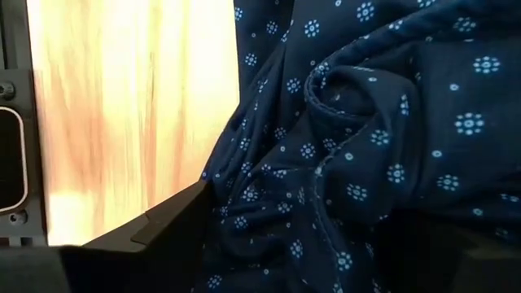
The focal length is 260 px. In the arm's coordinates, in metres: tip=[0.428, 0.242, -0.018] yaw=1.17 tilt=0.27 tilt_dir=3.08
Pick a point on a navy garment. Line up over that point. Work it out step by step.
Navy garment: at (367, 122)
Spot straight below the gripper: (287, 193)
Offset right in the picture: about 0.022 m
Offset up in the picture: about 0.029 m
Picture right, in the arm's axes = (cos(yaw), sin(yaw)) = (cos(1.17), sin(1.17)) = (0.390, 0.921)
Picture up, in the arm's axes = (-sin(yaw), cos(yaw)) = (-0.921, 0.390)
Move = offset right * picture right + offset up * picture up = 0.022 * (0.390, 0.921) + 0.029 * (-0.921, 0.390) = (-0.018, 0.032) m
New position = tip + move = (0.428, 0.242) + (-0.018, 0.032) = (0.410, 0.274) m
Distance to move = sqrt((-0.018)^2 + 0.032^2) = 0.037 m
Already lined up (within 0.02 m)? 0.037 >= 0.02, so no
